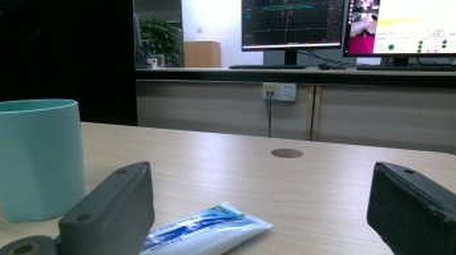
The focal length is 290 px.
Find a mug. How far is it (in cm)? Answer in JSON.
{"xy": [25, 156], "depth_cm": 23.3}
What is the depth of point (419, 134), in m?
1.322
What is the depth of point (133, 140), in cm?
52.8
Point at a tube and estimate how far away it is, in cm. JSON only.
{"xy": [201, 233], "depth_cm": 20.2}
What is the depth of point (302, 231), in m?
0.242
